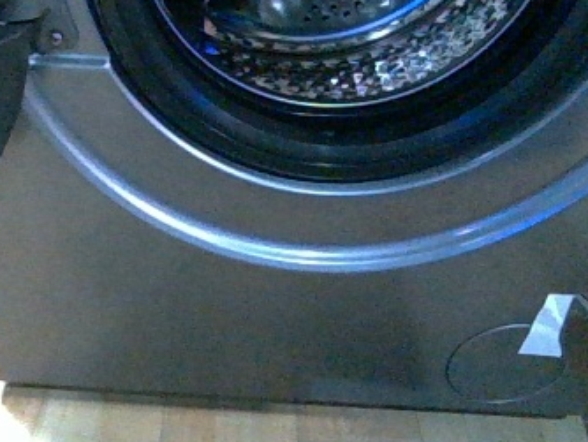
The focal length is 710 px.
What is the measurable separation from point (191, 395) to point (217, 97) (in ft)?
1.136

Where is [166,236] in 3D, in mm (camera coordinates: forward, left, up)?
(587, 108, -13)

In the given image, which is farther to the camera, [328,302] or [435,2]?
[435,2]

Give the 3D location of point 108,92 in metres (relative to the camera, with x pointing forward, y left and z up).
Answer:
(0.506, 0.138, 0.095)

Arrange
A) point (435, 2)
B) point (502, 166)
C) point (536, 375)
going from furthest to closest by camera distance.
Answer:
point (435, 2) > point (536, 375) > point (502, 166)

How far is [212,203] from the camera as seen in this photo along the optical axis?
0.573 m

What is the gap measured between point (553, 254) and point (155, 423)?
16.31 inches

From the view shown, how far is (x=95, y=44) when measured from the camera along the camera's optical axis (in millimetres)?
486

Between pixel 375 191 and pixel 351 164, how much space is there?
0.097ft

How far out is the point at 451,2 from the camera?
89.4cm

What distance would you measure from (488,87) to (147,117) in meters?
0.273

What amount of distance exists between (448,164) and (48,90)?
31.4 cm

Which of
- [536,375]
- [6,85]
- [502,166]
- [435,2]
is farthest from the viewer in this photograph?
[435,2]

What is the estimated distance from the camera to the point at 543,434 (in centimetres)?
77.8

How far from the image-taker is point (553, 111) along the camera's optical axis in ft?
1.761

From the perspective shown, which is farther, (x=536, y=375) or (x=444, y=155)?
(x=536, y=375)

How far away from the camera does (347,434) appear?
744 millimetres

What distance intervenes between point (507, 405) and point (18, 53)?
58.2cm

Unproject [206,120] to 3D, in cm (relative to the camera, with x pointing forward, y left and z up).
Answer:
(55.6, 7.0, 8.0)

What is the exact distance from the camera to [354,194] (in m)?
0.572

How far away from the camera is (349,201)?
0.576 m

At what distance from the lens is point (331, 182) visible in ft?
1.889
